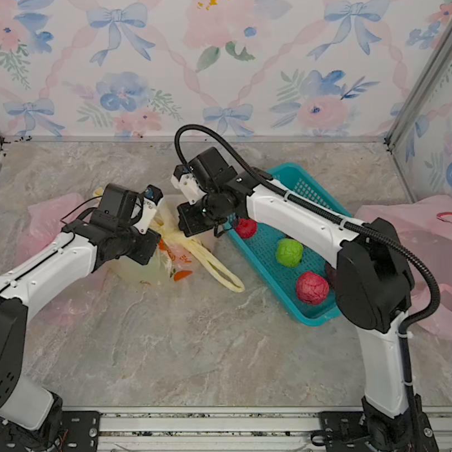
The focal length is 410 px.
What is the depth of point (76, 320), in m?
0.892
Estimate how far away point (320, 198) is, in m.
0.991
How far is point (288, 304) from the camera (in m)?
0.811
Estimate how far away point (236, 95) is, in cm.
116.5
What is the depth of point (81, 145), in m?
1.230
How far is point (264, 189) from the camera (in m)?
0.667
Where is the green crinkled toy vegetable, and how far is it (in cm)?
(290, 252), 93.2 cm
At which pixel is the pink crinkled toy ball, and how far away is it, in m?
(312, 287), 0.876 m
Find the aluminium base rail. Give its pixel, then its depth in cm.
(158, 443), 75.3 cm
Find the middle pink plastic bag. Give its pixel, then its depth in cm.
(43, 219), 85.6 cm
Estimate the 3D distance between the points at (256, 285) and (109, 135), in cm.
62.9
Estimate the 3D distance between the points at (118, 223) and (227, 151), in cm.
22.3
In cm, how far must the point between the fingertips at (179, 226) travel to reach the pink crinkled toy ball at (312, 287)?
31.0
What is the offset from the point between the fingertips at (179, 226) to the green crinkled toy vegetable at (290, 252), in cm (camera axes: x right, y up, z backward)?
24.8, -5.8, 0.1
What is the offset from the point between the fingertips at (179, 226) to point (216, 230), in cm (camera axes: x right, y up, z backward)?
7.1, 0.4, 10.9
